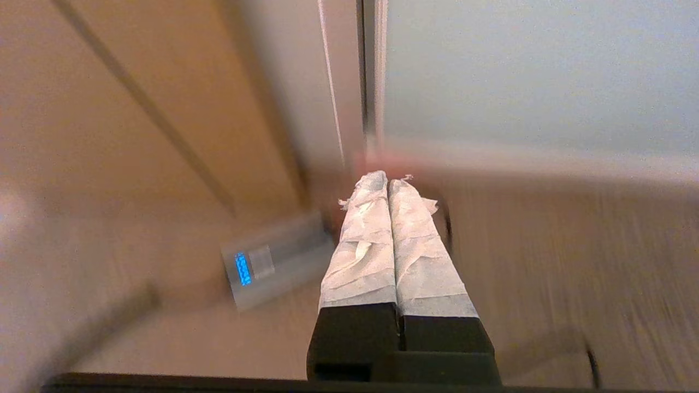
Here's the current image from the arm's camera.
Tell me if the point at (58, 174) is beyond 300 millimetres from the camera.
Yes
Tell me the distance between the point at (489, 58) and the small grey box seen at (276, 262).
505 millimetres
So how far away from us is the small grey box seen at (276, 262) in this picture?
681 millimetres
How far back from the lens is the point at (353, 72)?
552 millimetres
